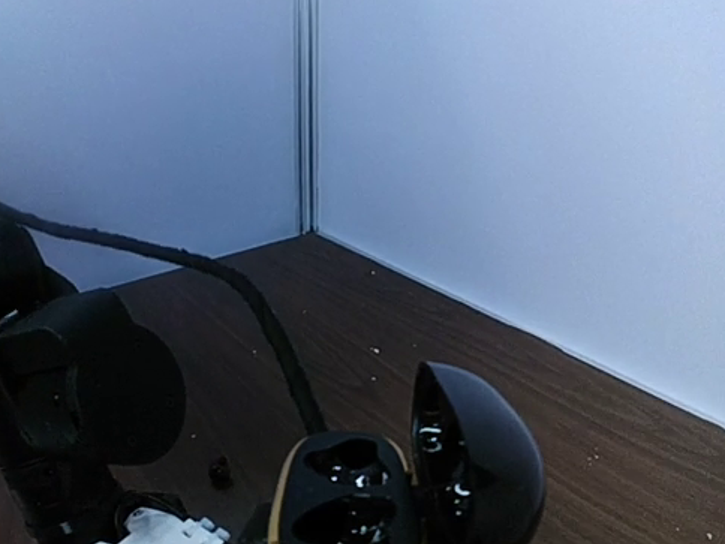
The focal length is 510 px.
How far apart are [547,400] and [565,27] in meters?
0.423

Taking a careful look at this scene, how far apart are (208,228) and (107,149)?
0.779 ft

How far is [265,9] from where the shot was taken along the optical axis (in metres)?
0.784

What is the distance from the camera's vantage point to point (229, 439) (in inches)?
17.54

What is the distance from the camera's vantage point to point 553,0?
0.514 meters

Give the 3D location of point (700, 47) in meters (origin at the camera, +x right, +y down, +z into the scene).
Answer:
(0.352, -0.226, 0.409)

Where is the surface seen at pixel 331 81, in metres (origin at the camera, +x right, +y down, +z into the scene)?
(-0.052, -0.332, 0.844)

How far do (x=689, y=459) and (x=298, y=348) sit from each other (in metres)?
0.453

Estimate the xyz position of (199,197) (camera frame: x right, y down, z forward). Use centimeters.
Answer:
(-27.7, -12.7, 83.1)

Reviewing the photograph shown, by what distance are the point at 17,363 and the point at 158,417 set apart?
0.216 ft

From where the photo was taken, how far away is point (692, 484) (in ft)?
1.264

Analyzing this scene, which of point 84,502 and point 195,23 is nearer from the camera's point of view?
point 84,502

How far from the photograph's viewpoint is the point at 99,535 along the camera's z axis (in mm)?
205

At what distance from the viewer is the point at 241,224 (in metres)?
0.910

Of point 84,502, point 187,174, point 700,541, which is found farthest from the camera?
point 187,174

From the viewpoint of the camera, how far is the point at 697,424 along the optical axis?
0.460 metres

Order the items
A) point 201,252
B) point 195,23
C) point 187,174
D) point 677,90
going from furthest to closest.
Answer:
1. point 201,252
2. point 187,174
3. point 195,23
4. point 677,90

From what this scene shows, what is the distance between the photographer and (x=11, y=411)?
190 millimetres

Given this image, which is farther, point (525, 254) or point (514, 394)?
point (525, 254)

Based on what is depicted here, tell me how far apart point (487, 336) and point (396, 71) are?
16.25 inches

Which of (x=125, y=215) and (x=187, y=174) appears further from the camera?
(x=187, y=174)

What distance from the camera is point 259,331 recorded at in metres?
0.619

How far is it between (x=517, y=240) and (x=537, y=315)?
0.104m
